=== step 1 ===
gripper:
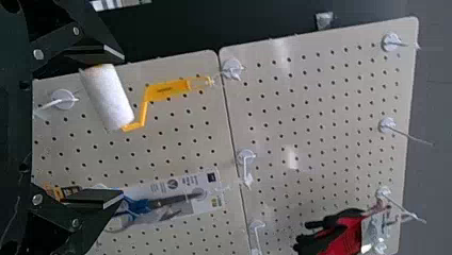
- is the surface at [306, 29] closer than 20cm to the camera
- No
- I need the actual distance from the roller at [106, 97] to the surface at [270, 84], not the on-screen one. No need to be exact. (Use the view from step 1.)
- It's about 28cm.
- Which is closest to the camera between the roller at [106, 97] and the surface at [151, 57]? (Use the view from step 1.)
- the roller at [106, 97]
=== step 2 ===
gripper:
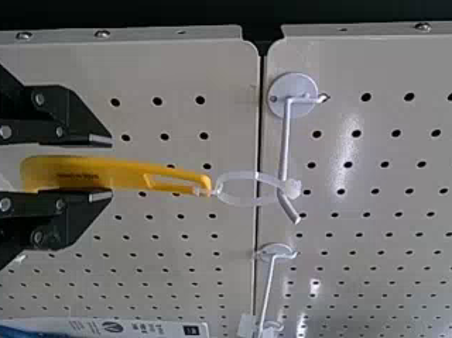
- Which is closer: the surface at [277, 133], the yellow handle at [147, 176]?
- The yellow handle at [147, 176], by the look of it.
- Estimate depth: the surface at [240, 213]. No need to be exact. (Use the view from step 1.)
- That's 50cm.
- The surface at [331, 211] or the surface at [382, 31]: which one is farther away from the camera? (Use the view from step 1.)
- The farther one is the surface at [331, 211].
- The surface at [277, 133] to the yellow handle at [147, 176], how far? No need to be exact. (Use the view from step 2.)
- Looks like 11cm.
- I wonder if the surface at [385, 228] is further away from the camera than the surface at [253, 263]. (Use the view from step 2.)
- No
